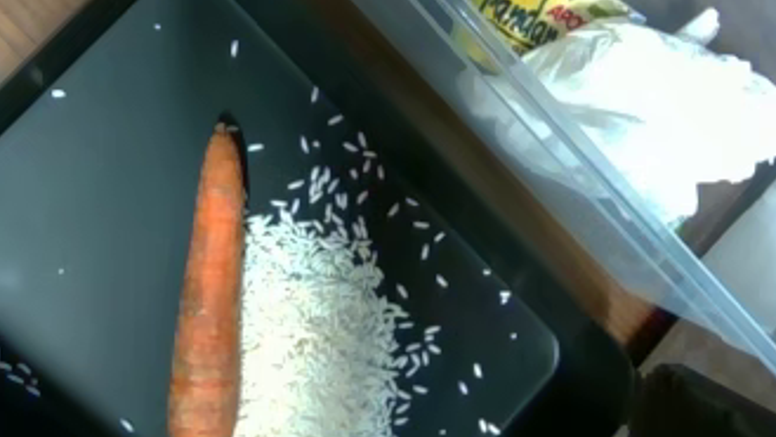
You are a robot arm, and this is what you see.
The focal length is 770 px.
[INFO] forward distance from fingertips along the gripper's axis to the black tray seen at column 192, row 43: 220 millimetres.
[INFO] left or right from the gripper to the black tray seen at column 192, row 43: Left.
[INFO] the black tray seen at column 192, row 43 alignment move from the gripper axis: Left 33 millimetres, then down 29 millimetres.
